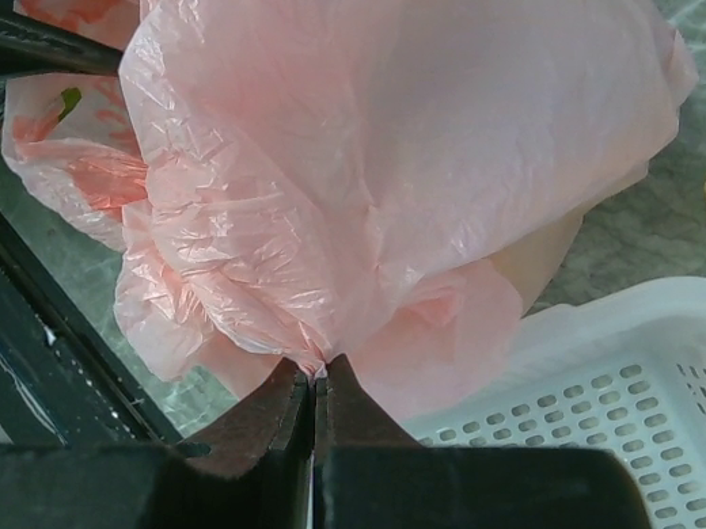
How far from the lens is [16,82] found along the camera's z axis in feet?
0.54

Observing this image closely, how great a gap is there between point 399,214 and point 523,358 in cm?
11.3

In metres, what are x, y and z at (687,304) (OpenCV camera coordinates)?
(0.122, 0.015, 0.197)

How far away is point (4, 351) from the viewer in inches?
19.37

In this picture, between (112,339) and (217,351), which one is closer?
(217,351)

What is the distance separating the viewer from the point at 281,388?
104mm

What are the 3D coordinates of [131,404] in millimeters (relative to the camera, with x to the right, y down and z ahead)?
(-188, 119, 442)

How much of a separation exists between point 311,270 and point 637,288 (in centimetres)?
14.6

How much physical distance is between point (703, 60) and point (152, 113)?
0.29 metres

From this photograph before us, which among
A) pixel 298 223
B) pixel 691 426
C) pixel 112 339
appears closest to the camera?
pixel 298 223

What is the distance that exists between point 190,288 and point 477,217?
76mm

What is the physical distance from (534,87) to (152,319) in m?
0.12

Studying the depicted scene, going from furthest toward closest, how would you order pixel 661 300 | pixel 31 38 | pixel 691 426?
pixel 691 426
pixel 661 300
pixel 31 38

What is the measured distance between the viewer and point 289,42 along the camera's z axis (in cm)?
11.8

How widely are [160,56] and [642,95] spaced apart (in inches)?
5.83

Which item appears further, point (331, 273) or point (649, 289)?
point (649, 289)

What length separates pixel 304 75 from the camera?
12.1 cm

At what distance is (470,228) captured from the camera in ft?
0.47

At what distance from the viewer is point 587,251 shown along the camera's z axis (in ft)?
1.00

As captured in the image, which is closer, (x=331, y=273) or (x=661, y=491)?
(x=331, y=273)

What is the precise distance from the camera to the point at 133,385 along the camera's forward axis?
0.44m

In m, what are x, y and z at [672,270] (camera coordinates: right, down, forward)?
(0.171, 0.003, 0.289)

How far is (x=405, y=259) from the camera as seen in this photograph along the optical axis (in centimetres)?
13.4
